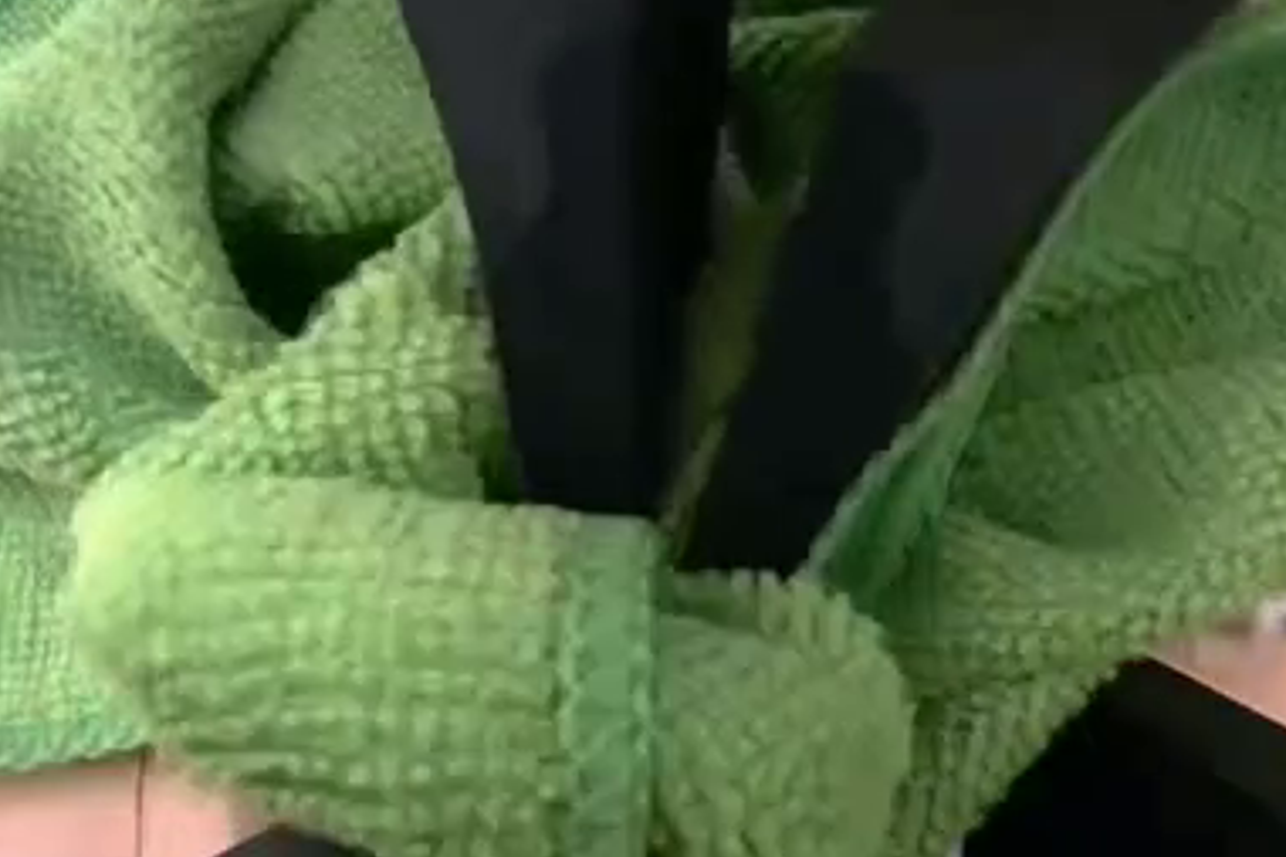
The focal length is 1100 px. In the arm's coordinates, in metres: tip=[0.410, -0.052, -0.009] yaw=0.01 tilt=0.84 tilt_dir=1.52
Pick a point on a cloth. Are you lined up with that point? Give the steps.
Cloth: at (752, 784)
Going straight down, the gripper lands at: (838, 666)
Gap right in the picture ≈ -0.012 m
Gap up in the picture ≈ -0.020 m
Picture right, in the arm's axes = (cos(yaw), sin(yaw)) = (cos(0.01), sin(0.01)) = (1.000, 0.010)
Picture up, in the arm's axes = (-sin(yaw), cos(yaw)) = (-0.010, 1.000)
Move = gap right · picture right + gap up · picture up = -0.012 · (1.000, 0.010) + (-0.020) · (-0.010, 1.000) = (-0.012, -0.020) m
Target = tip + move = (0.410, -0.052) + (-0.012, -0.020) = (0.398, -0.072) m
Distance to move = √((-0.012)² + (-0.020)²) = 0.023 m
Lined up (within 0.02 m)? 0.023 ≥ 0.02, so no
